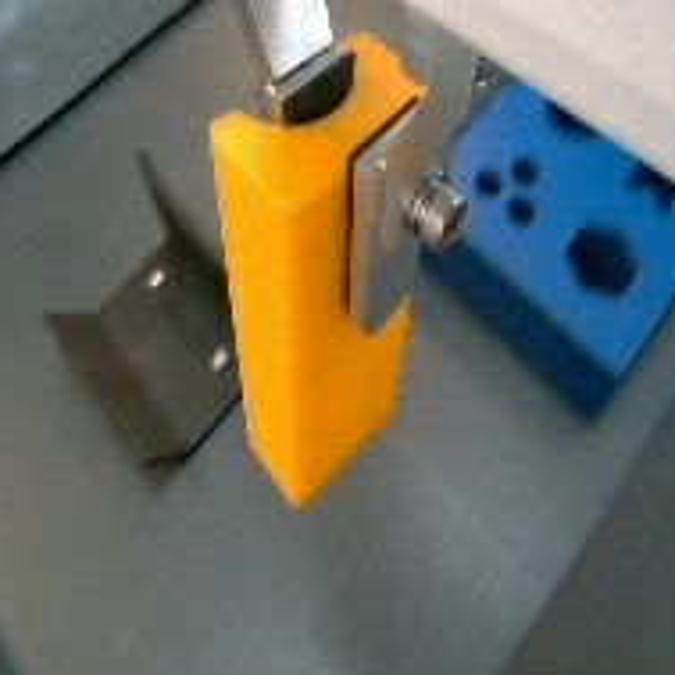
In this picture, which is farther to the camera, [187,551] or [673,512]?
[187,551]

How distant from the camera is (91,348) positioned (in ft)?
1.238

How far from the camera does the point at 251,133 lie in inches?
5.32

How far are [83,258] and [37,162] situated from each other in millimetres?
102

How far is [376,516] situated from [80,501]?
0.196 metres

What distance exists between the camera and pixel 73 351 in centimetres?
36.3

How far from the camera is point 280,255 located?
131mm

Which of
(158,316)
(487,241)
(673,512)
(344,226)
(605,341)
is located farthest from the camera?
(158,316)

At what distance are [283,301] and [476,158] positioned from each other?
0.286m

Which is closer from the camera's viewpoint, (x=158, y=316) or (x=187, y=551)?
(x=187, y=551)

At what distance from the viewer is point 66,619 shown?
331 millimetres

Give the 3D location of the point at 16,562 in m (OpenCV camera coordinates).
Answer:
(-0.208, 0.109, 0.346)

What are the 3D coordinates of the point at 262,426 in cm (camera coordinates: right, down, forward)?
(-2.5, 2.2, 18.2)

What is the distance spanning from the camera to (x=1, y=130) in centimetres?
47.5

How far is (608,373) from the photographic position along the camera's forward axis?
0.325 metres

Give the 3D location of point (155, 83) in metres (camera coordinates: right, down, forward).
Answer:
(-0.168, -0.175, 0.513)

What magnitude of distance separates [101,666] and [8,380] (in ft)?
0.585

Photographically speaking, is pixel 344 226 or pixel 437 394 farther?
pixel 437 394

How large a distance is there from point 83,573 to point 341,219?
0.968 ft

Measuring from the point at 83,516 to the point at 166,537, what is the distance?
0.058m

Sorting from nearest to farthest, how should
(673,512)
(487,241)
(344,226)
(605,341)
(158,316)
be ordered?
(344,226) < (673,512) < (605,341) < (487,241) < (158,316)

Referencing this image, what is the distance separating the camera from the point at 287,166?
0.129 metres

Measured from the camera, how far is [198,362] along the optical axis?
388 millimetres
